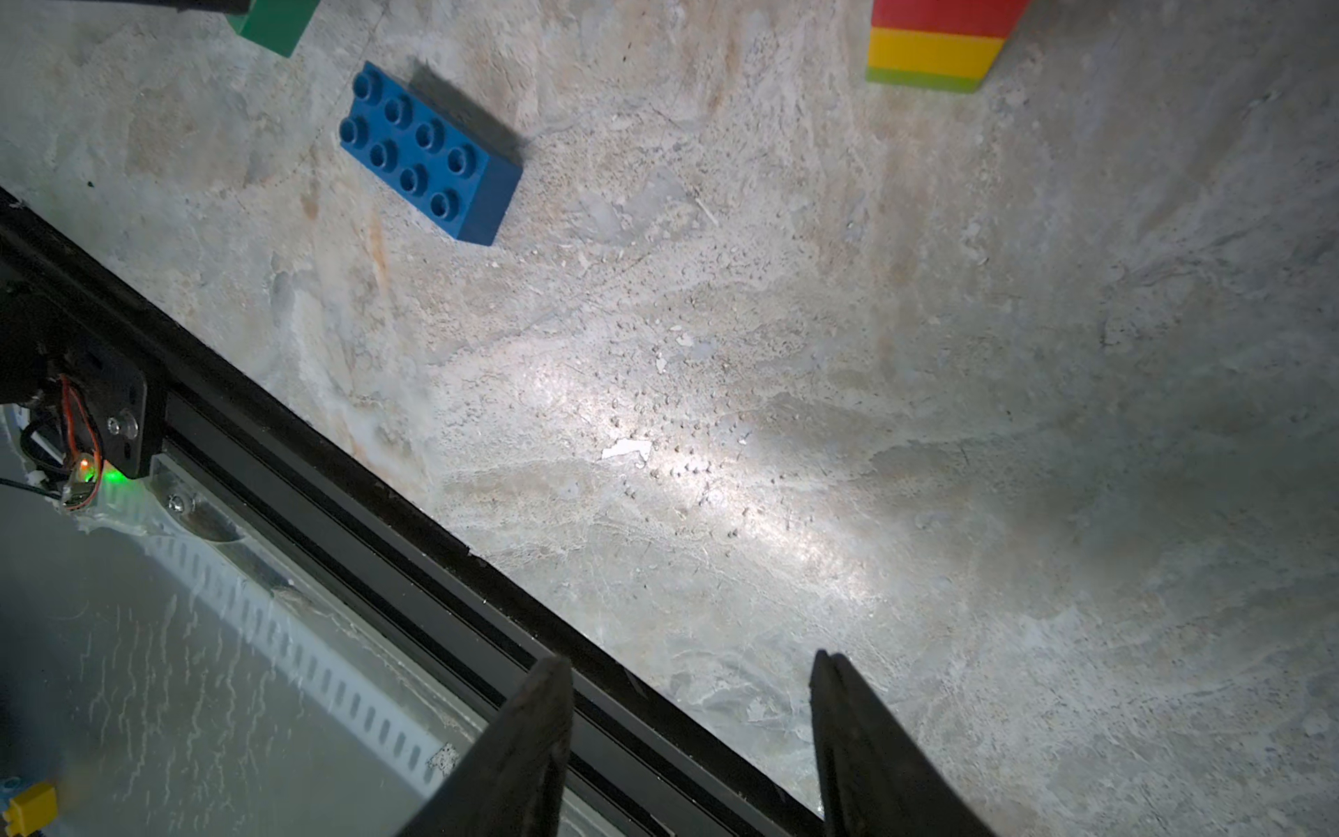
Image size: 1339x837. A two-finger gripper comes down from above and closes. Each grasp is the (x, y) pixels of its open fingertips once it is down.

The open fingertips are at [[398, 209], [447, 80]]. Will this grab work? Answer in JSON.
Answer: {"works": true}

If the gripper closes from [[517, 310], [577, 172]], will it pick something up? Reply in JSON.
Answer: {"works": false, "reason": "misses"}

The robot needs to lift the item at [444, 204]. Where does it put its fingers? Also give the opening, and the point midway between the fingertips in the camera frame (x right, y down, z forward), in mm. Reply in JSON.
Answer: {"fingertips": [[412, 227], [464, 87]], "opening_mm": 53, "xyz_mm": [-93, -91, 181]}

